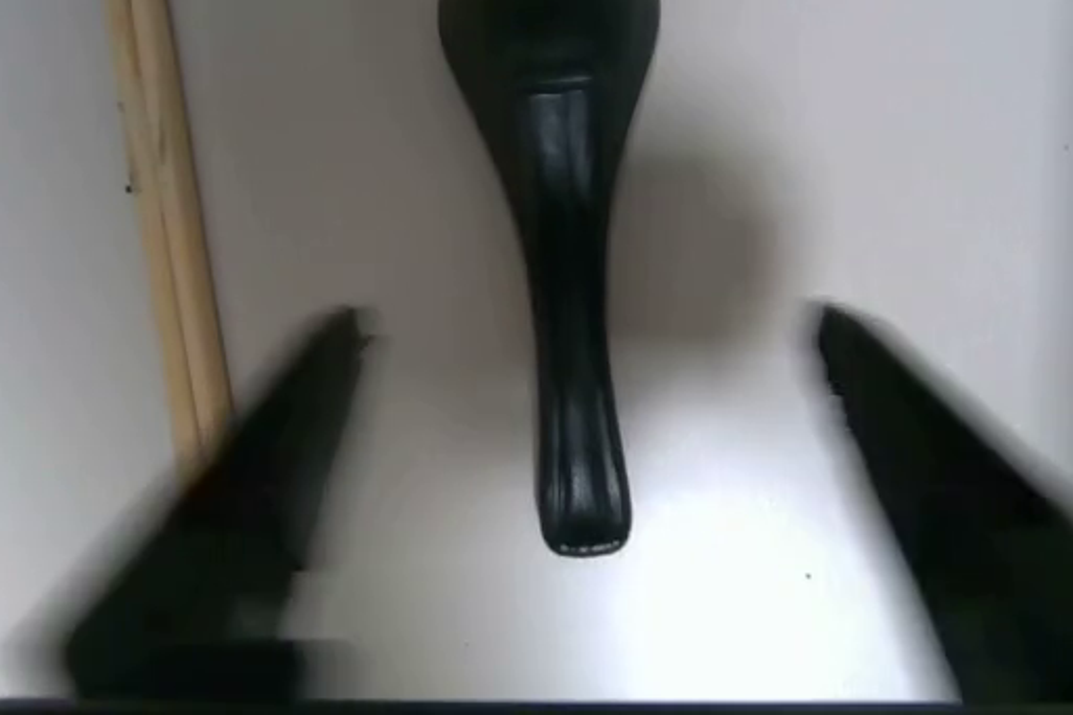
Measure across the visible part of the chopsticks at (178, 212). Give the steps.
Physical size ≈ 1.6 cm
Endpoints: (139, 218), (201, 209)
Size in the image = sqrt((201 - 139)^2 + (218 - 209)^2) = 63 px
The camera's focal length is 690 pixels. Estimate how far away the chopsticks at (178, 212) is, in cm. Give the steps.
Depth = focal length * physical size / size in the image = 690 * 1.6 / 63 = 17.5 cm
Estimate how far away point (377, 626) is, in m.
0.204
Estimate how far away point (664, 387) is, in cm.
18.0
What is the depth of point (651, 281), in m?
0.173
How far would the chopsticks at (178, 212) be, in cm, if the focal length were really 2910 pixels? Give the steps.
Depth = focal length * physical size / size in the image = 2910 * 1.6 / 63 = 73.9 cm
